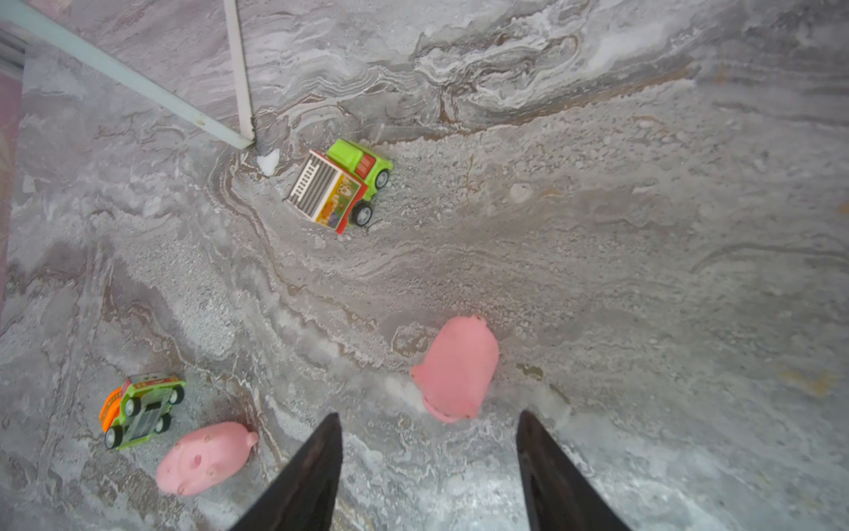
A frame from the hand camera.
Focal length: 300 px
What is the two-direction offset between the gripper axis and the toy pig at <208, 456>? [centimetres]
Left: 12 centimetres, down: 8 centimetres
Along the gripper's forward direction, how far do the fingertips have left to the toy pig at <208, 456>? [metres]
0.04 metres
